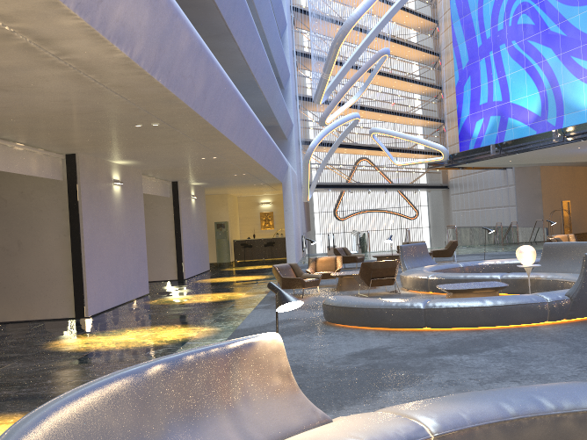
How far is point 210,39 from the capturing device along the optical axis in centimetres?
2074

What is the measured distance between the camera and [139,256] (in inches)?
822

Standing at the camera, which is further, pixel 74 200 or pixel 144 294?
pixel 144 294

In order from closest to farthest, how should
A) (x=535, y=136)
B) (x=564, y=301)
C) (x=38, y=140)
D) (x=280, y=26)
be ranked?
(x=564, y=301) < (x=38, y=140) < (x=535, y=136) < (x=280, y=26)

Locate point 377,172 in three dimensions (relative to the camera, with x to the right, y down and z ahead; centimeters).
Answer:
(560, -316, 5173)

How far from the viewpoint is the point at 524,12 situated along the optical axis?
1365 inches

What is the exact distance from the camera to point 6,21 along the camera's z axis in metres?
6.38

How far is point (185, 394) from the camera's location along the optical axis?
4210mm

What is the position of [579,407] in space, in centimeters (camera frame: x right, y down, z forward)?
(185, 121, 500)

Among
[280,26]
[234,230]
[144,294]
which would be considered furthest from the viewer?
[234,230]

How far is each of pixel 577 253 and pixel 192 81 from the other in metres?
8.27

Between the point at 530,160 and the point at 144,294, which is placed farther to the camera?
the point at 530,160

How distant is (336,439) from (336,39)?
2091cm

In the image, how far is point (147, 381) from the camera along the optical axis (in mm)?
3948

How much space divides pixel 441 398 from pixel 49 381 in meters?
5.63

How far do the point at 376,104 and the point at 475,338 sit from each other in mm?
43031

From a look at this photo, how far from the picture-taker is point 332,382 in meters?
8.06

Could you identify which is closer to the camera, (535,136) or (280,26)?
(535,136)

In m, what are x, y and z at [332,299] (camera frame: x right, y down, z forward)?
(0.64, 1.29, 12.69)

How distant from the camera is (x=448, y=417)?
15.8 ft

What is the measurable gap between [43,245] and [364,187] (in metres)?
35.2

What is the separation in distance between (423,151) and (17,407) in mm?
51339

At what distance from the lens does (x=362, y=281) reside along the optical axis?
1711 cm
